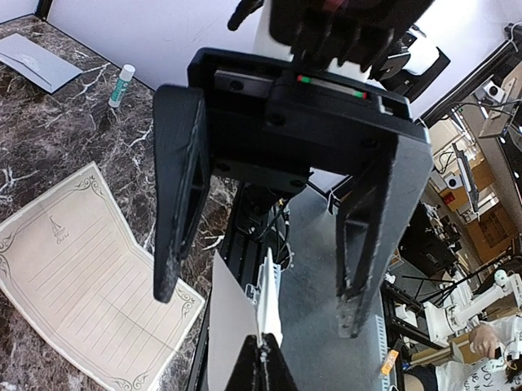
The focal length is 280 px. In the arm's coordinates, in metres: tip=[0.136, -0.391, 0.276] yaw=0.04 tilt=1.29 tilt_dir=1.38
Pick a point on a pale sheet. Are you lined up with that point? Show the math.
Pale sheet: pixel (77, 270)
Going straight down, the gripper lands at: (115, 379)
Error right in the picture ≈ -0.076 m
Error up in the picture ≈ 0.106 m
Picture right, in the arm's axes = (cos(yaw), sin(yaw)) = (cos(0.04), sin(0.04)) = (0.999, 0.040)
Picture up, in the arm's axes = (-sin(yaw), cos(yaw)) = (-0.040, 0.999)
Move = error right * picture right + error up * picture up = -0.076 * (0.999, 0.040) + 0.106 * (-0.040, 0.999) = (-0.080, 0.103) m
Goal = tip + move = (0.136, -0.391) + (-0.080, 0.103) = (0.056, -0.288) m
Distance to move = sqrt((-0.080)^2 + 0.103^2) = 0.130 m
Lined up (within 0.02 m)? 0.130 >= 0.02, so no
